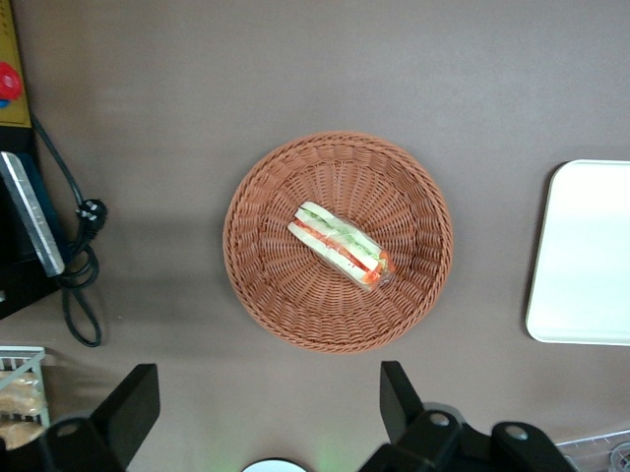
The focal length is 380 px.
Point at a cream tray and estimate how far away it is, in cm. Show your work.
Location: (586, 256)
Edge pixels: (577, 160), (577, 343)
Apparent size = 343 − 160 = 183 px
Actual size ≈ 26.6 cm
Distance = focal length × actual size ÷ apparent size = 380 × 26.6 ÷ 183 = 55.2 cm
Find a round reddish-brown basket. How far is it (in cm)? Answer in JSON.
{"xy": [276, 286], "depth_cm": 54.6}
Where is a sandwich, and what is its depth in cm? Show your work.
Location: (342, 243)
Edge pixels: (328, 261), (354, 227)
Apparent size = √((354 − 328)² + (261 − 227)²) = 43 px
Actual size ≈ 5.0 cm
Distance = focal length × actual size ÷ apparent size = 380 × 5.0 ÷ 43 = 44.2 cm
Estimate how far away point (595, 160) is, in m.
0.502
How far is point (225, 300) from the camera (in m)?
0.566
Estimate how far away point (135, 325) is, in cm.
58.0
